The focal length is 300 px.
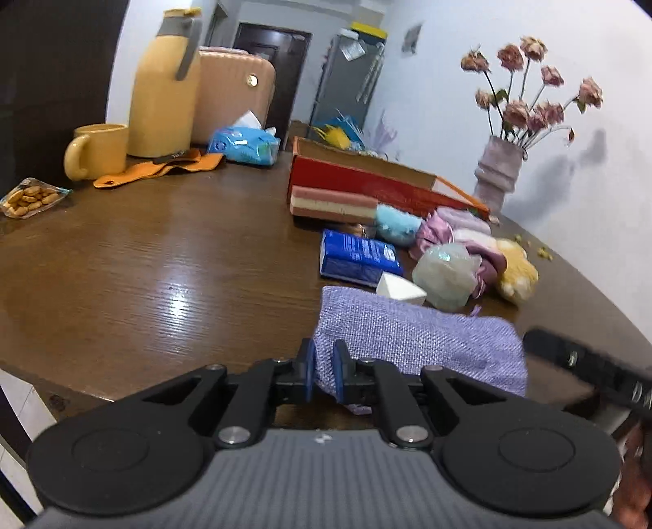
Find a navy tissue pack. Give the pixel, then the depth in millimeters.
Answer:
(359, 259), 263 millimeters

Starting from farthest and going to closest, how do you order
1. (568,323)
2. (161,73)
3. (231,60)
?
(231,60), (161,73), (568,323)

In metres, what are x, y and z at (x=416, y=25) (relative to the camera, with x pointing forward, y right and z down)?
(1.821, 0.758, -2.056)

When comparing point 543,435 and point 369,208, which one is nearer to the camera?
point 543,435

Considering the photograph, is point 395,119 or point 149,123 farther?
point 395,119

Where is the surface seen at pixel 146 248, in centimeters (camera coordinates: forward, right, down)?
(23.7, -15.9, -2.1)

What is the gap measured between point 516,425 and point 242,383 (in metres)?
0.075

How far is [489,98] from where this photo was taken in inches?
25.46

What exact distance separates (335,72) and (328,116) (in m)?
0.498

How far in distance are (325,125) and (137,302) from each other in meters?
3.050

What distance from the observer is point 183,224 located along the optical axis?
11.52 inches

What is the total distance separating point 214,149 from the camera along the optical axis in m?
0.533

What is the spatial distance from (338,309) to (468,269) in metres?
0.162

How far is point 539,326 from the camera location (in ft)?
0.975

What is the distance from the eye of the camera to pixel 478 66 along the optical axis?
1.697 feet

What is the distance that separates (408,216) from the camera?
0.366 m

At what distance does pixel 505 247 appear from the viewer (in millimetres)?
342

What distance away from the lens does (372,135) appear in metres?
2.649
